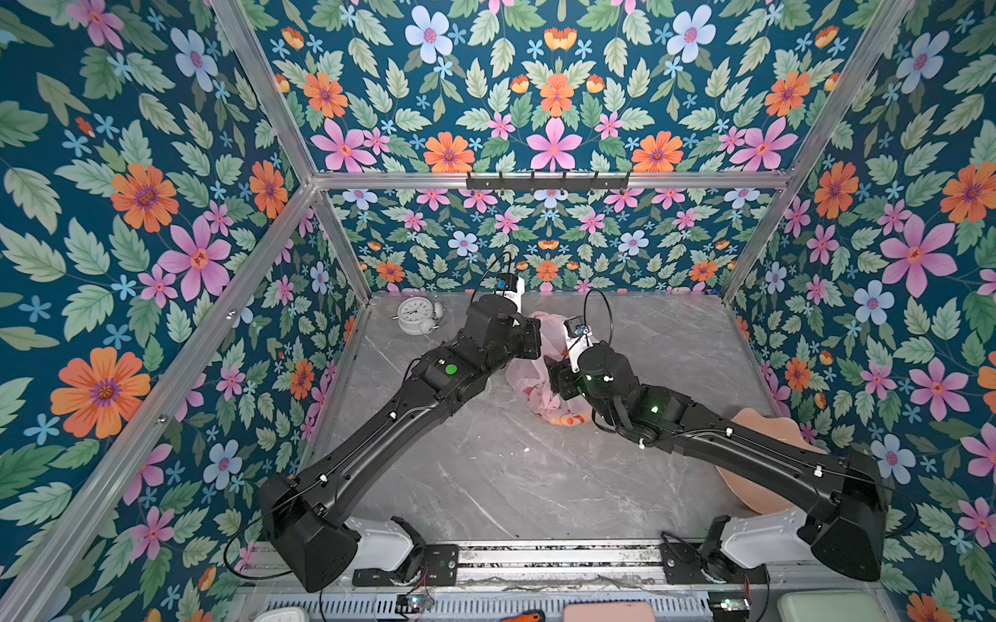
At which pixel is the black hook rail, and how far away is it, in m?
(532, 184), 0.939 m
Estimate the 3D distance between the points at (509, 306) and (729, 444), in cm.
33.8
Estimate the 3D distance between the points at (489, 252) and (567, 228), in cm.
24.3
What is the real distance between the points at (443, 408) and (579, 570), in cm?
50.5
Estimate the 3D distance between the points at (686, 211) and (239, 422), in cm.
116.9
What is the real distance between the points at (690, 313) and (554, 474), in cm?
66.8
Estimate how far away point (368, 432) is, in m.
0.449
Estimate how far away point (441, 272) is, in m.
1.205
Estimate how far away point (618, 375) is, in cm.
51.9
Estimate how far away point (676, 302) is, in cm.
121.6
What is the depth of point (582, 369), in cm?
54.3
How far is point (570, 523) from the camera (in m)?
0.812
